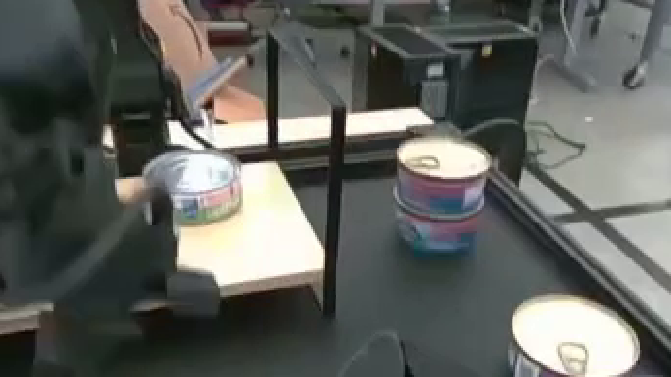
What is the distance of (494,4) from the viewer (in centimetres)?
416.9

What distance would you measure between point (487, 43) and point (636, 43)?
7.248 ft

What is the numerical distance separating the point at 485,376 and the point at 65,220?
0.33 m

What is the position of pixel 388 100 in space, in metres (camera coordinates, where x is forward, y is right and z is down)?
(2.381, 0.194, -0.321)

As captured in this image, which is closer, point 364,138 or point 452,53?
point 364,138

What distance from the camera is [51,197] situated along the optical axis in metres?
0.23

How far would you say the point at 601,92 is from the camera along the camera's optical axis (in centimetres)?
353.6

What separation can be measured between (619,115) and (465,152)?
2.99m

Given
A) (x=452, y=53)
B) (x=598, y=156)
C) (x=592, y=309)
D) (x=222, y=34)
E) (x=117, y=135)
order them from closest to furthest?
(x=592, y=309) → (x=117, y=135) → (x=452, y=53) → (x=598, y=156) → (x=222, y=34)

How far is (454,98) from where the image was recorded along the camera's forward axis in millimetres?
2355

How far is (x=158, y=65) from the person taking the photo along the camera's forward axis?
0.63 metres

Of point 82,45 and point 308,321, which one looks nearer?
point 82,45

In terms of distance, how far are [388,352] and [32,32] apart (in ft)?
0.56

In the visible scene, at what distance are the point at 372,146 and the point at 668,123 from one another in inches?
114.13

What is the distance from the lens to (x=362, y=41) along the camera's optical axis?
2.53 meters

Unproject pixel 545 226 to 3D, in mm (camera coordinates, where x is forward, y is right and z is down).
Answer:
(606, 202, 37)

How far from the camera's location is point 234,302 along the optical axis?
0.52m

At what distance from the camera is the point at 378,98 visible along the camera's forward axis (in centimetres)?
244.3

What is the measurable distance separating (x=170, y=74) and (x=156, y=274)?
0.41 meters

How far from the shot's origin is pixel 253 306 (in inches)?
20.41

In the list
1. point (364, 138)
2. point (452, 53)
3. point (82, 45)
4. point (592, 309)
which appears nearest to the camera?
point (82, 45)

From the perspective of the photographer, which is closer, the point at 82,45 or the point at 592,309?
the point at 82,45

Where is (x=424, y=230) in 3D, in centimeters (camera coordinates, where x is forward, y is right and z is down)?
(57.8, 8.2, 3.9)
